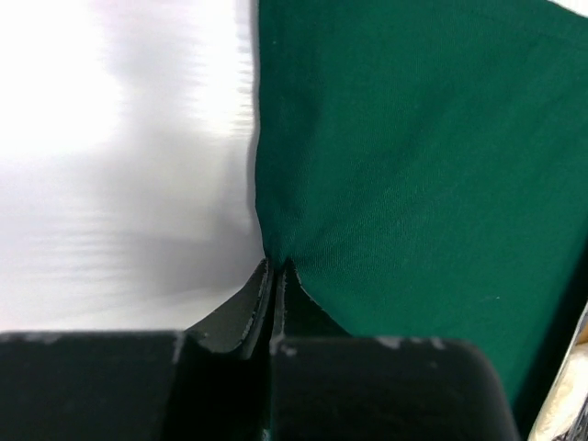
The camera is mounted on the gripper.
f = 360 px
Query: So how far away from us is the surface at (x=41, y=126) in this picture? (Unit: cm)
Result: 10.6
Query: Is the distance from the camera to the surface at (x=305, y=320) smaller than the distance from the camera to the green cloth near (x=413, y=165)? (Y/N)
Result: Y
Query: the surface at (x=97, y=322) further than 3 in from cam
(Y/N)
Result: Y
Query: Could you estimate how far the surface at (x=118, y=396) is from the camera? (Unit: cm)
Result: 3.0
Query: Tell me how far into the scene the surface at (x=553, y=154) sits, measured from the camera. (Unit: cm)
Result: 18.6
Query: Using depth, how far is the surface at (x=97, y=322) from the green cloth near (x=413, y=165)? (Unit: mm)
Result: 144
